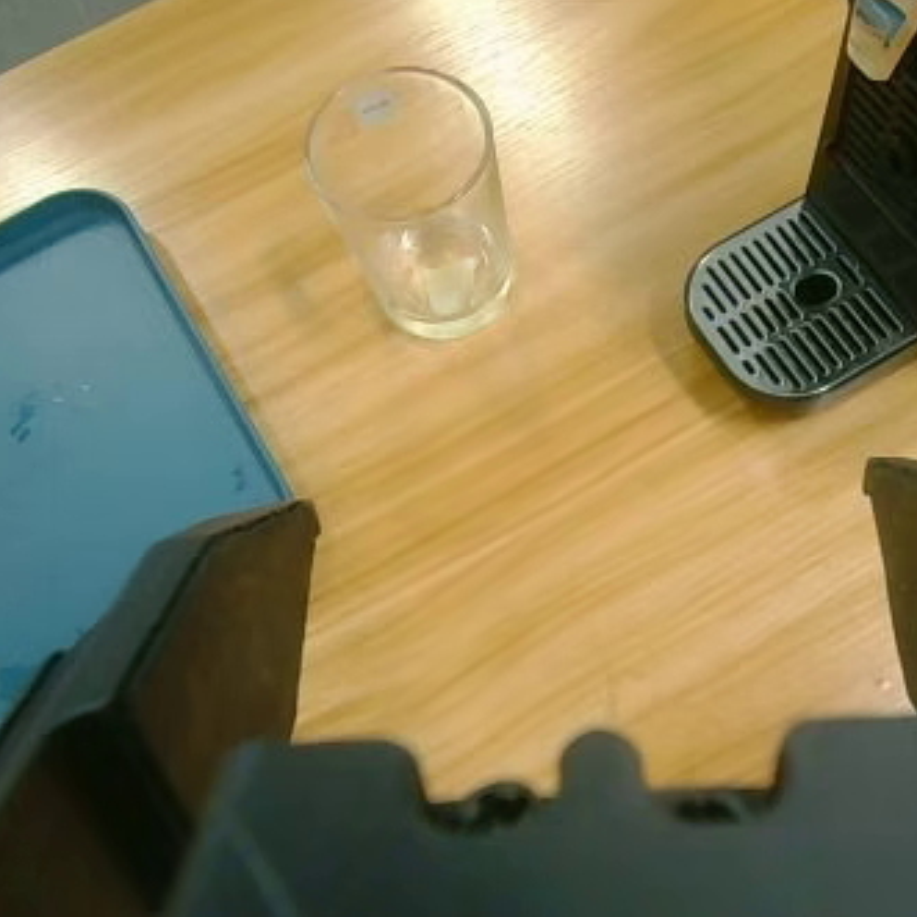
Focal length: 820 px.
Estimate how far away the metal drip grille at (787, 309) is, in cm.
36.3
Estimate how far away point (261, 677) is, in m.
0.106
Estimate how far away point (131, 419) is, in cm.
37.4
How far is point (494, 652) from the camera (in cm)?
33.3
